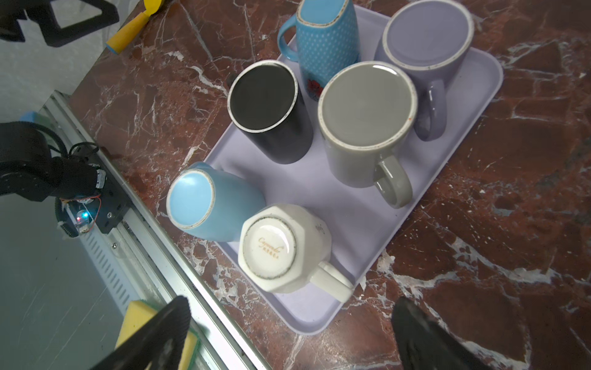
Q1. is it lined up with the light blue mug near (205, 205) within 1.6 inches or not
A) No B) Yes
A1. A) No

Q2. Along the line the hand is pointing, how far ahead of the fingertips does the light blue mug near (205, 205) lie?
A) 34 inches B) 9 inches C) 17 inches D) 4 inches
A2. D) 4 inches

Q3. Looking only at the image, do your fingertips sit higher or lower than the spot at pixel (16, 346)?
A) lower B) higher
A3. B) higher

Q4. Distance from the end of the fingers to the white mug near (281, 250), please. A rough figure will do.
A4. 3 inches

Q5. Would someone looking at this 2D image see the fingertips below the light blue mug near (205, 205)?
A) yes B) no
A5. A) yes

